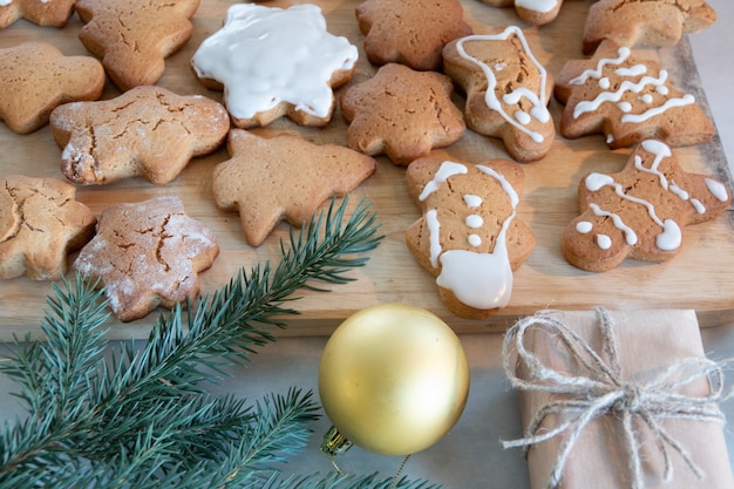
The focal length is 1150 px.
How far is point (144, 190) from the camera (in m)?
0.513
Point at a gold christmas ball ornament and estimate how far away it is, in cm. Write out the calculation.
Pixel: (392, 381)
Endpoints: (327, 455), (442, 321)
Size in the image = sqrt((442 - 327)^2 + (455 - 321)^2) = 177 px
True size ≈ 6.5 cm
Distance from the camera = focal length * true size / size in the image = 1150 * 6.5 / 177 = 42.2 cm
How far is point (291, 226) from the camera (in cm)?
50.5
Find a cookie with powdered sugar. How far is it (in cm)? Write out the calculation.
Pixel: (148, 256)
Endpoints: (81, 273), (212, 233)
Size in the image = sqrt((212 - 81)^2 + (273 - 233)^2) = 137 px
True size ≈ 5.7 cm
Distance from the camera = focal length * true size / size in the image = 1150 * 5.7 / 137 = 47.8 cm
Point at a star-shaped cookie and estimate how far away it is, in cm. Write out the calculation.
Pixel: (137, 135)
Endpoints: (60, 144), (229, 123)
Size in the image = sqrt((229 - 60)^2 + (144 - 123)^2) = 170 px
True size ≈ 7.5 cm
Distance from the camera = focal length * true size / size in the image = 1150 * 7.5 / 170 = 50.7 cm
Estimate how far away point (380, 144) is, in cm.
51.7
